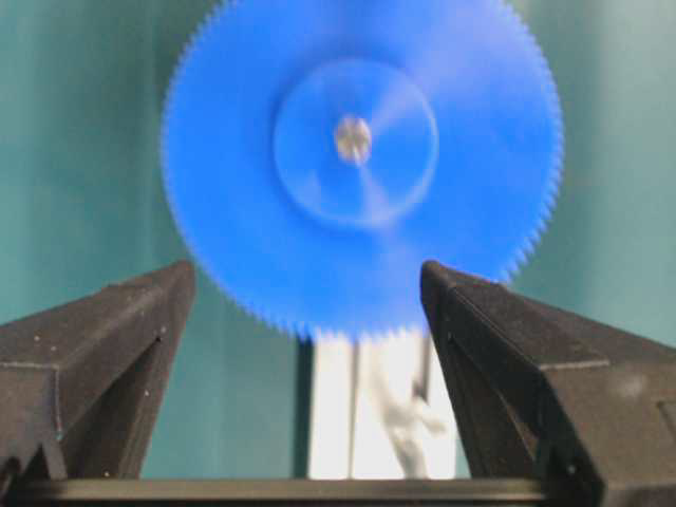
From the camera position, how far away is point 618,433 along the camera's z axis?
0.089 m

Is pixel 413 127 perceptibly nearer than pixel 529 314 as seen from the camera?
No

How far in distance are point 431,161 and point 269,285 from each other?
78mm

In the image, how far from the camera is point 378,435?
28.6 cm

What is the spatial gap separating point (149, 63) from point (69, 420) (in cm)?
24.9

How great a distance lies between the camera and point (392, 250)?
0.257 meters

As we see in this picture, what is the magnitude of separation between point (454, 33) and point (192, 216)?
0.397 ft

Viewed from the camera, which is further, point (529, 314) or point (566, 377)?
point (529, 314)

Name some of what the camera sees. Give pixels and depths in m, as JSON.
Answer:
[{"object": "gear", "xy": [359, 232], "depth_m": 0.256}]

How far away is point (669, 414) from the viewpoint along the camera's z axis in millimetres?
90

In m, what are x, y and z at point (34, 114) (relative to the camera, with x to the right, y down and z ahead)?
(-0.139, -0.064, 0.319)

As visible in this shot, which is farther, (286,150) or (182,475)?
(182,475)

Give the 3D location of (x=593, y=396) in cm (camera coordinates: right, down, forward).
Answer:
(3.6, 2.0, 9.1)

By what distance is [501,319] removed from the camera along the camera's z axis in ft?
0.388

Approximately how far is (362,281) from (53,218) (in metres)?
0.157

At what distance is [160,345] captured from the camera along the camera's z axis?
0.464 feet

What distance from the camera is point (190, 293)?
0.535 feet

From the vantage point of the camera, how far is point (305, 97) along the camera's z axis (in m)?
0.249
